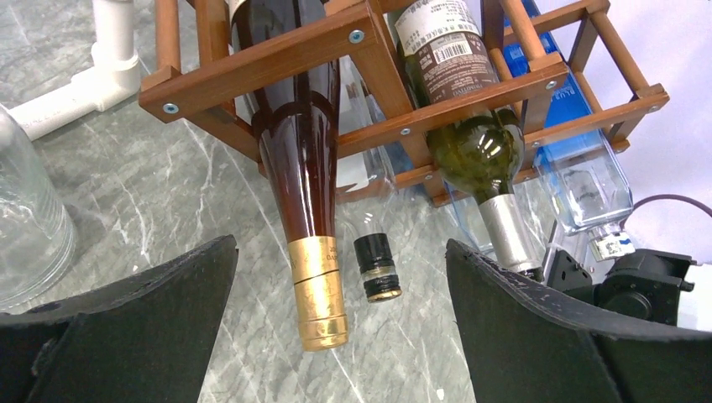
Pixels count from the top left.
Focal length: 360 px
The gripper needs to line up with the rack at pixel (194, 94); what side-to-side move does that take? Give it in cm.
left by 7.7 centimetres
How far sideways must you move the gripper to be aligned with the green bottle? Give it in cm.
right by 9.9 centimetres
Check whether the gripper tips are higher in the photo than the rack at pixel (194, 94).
no
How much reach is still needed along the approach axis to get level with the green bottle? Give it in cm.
approx. 13.4 centimetres
